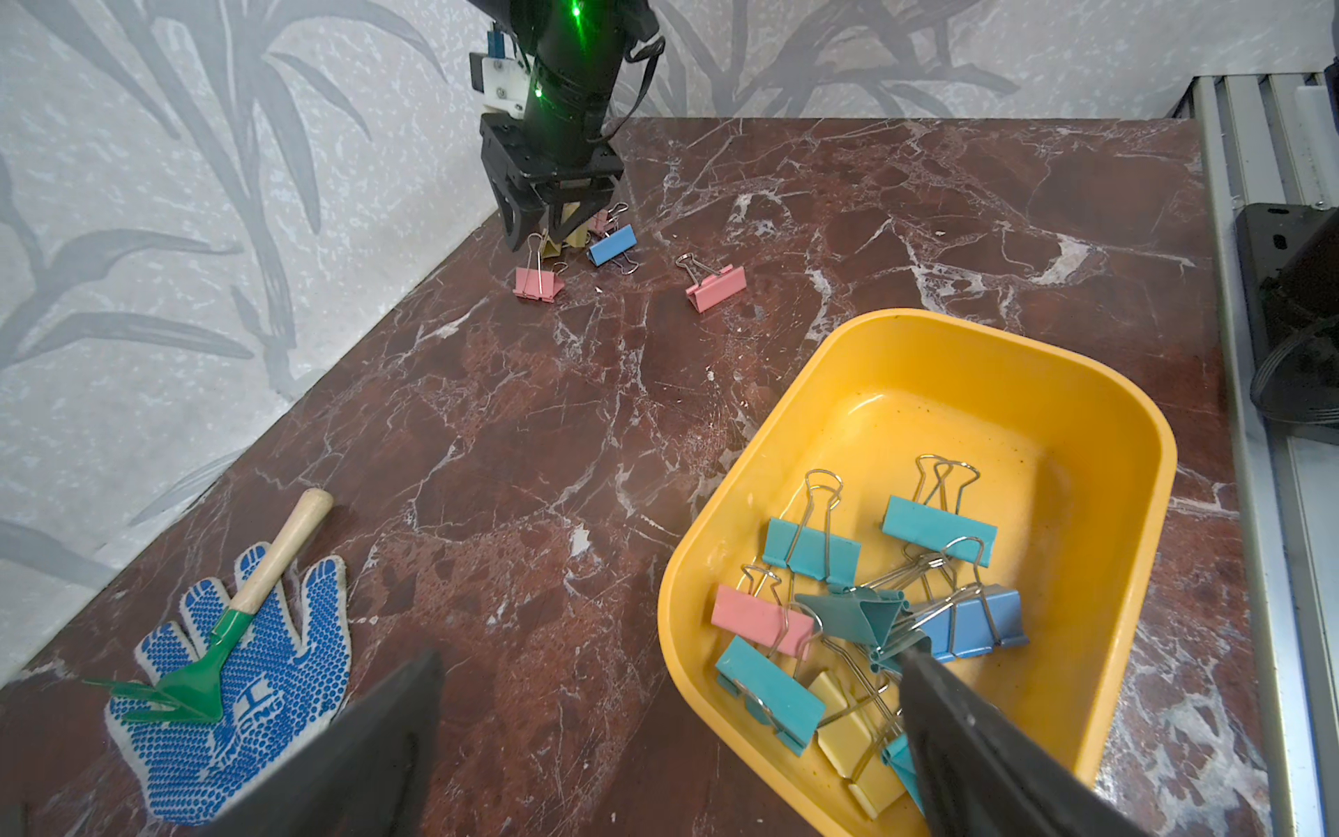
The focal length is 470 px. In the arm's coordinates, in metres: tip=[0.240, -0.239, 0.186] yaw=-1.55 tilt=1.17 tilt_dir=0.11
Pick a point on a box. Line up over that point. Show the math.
Box: pixel (1015, 405)
Where the gripper would land: (732, 752)
Gap right in the picture ≈ 0.179 m
Gap up in the picture ≈ 0.158 m
Picture right, in the arm's axes = (cos(yaw), sin(yaw)) = (cos(-1.55), sin(-1.55)) = (0.021, -1.000)
Picture up, in the arm's axes = (-sin(yaw), cos(yaw)) = (1.000, 0.021)
Move = gap right × picture right + gap up × picture up = 0.179 × (0.021, -1.000) + 0.158 × (1.000, 0.021) = (0.162, -0.176) m
Goal = tip + move = (0.240, -0.239) + (0.162, -0.176) = (0.402, -0.415) m
Length of the move = √(0.162² + (-0.176)²) = 0.239 m
Lined up already (within 0.02 m)? 0.239 ≥ 0.02, so no
